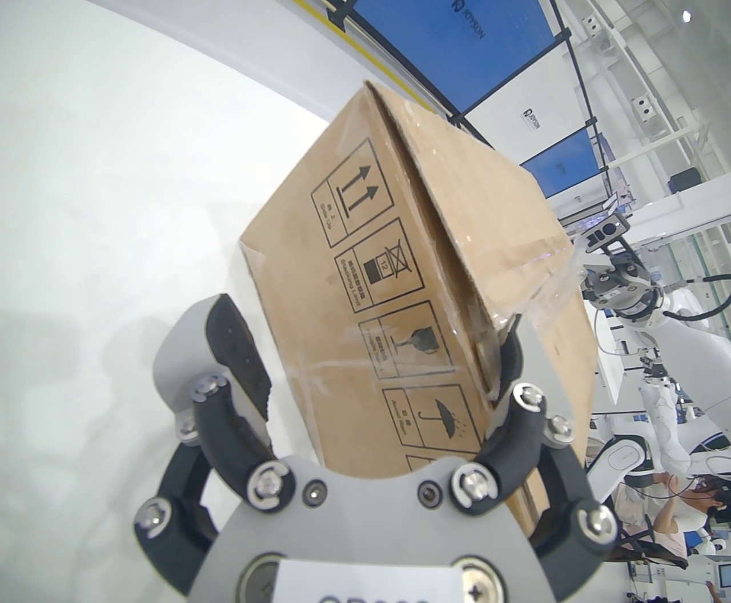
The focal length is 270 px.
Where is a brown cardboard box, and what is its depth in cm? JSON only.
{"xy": [402, 241], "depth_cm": 12.4}
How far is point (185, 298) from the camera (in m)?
0.185
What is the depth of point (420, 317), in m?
0.127
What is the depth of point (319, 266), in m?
0.163
